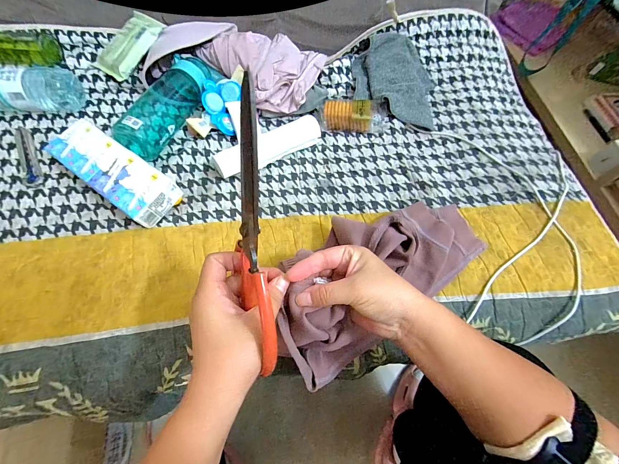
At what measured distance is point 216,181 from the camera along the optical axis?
0.460m

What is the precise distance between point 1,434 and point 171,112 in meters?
0.608

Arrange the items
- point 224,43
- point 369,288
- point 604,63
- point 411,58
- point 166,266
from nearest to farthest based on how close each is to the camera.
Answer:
point 369,288, point 166,266, point 224,43, point 411,58, point 604,63

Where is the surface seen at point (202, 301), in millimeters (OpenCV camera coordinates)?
(-83, 54, 217)

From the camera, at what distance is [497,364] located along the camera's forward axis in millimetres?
242

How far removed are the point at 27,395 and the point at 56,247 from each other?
0.177 metres

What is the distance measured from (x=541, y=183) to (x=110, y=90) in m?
0.769

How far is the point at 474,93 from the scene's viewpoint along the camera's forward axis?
1.809 ft

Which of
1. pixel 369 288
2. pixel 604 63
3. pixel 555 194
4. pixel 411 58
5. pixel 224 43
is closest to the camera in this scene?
pixel 369 288

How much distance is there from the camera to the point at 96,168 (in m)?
0.404

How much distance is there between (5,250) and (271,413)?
0.586m

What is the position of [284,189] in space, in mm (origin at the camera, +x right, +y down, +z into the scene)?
(-42, -70, 464)

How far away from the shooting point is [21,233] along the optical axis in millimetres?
386

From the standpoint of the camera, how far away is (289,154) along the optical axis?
19.71 inches

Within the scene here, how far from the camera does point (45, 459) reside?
0.459 meters

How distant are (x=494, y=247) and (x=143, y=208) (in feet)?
1.626

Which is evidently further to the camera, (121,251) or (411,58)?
(411,58)

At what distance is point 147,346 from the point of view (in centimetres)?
33.9

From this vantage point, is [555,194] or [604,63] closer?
[555,194]

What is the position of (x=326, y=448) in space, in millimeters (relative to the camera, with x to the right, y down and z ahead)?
(40, 494, 636)

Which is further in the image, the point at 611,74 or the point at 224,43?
the point at 611,74

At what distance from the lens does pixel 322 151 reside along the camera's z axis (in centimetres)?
51.2

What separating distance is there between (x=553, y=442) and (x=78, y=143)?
65.0 centimetres
